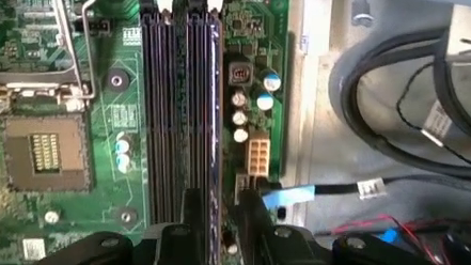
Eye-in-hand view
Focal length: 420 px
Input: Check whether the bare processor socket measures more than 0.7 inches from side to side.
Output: Yes
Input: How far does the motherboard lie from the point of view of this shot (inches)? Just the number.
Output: 7.5
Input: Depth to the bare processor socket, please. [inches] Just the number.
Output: 8.2
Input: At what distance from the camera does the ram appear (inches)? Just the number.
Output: 7.5
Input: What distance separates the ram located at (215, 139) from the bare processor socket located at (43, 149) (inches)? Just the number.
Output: 3.4
